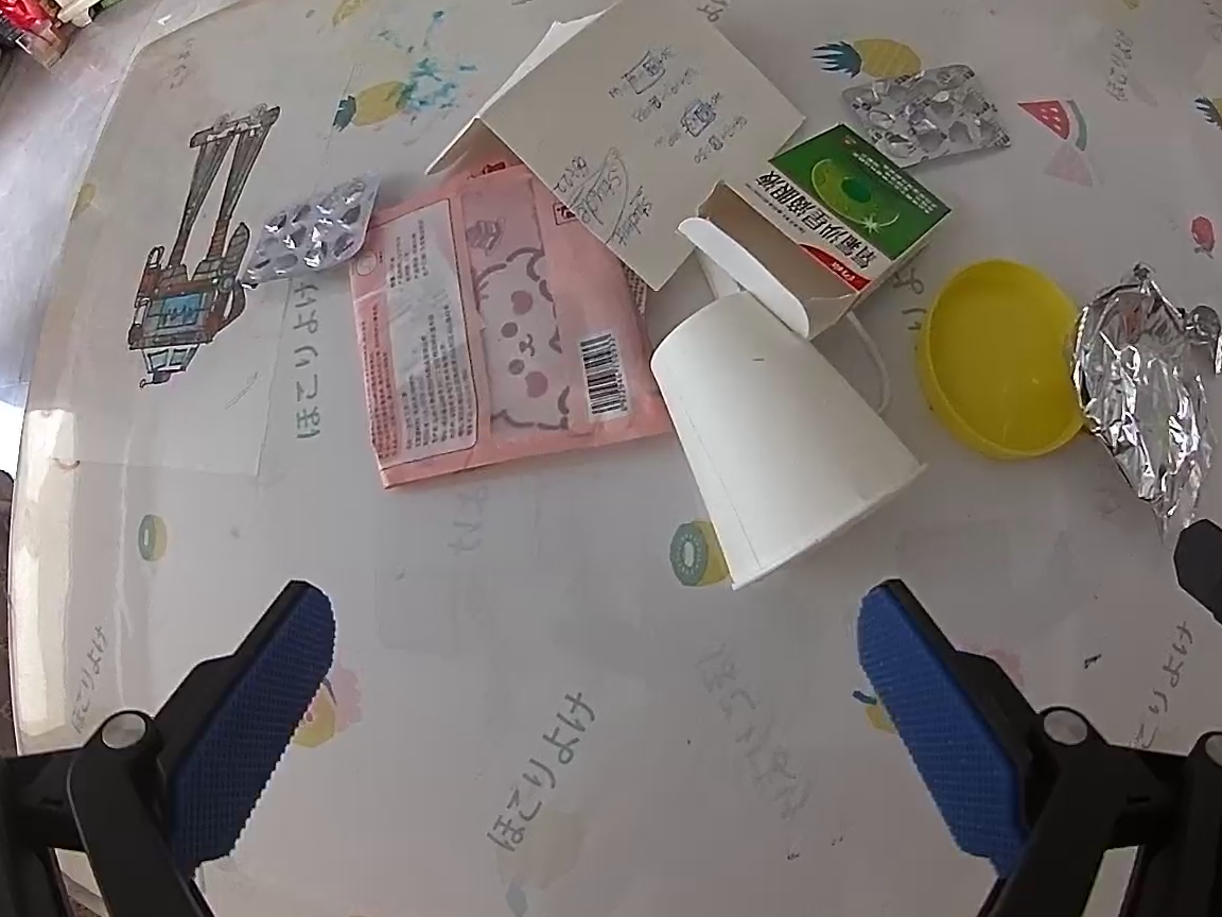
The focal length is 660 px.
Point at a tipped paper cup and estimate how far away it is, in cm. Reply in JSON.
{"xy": [774, 434], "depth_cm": 18.6}
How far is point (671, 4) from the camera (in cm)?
24.0
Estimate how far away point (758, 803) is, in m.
0.21
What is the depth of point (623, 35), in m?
0.23
